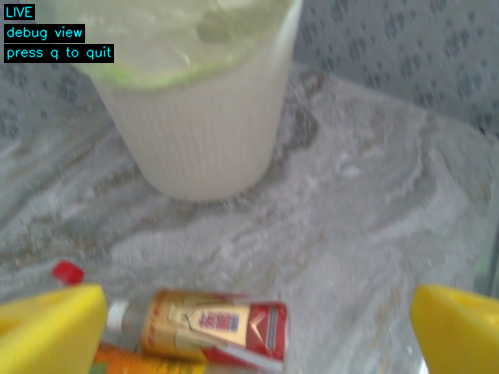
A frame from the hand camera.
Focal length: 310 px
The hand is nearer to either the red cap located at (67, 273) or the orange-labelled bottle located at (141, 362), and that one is the orange-labelled bottle.
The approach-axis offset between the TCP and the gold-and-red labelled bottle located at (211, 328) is thirteen centimetres.
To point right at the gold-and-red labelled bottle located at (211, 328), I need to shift four centimetres to the left and seventeen centimetres down.
